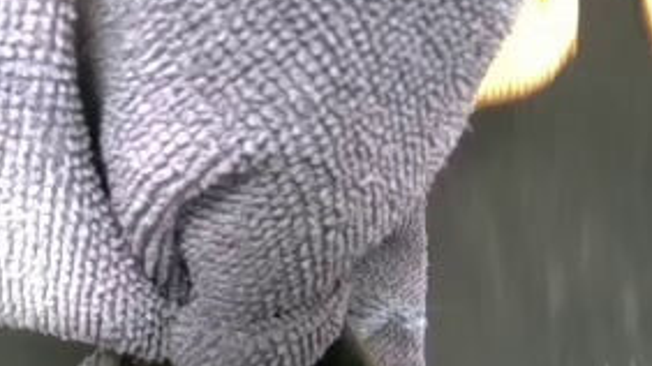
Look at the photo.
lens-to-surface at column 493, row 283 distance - 32.6 centimeters
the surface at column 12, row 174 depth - 7.4 centimeters
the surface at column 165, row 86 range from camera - 7.2 centimeters
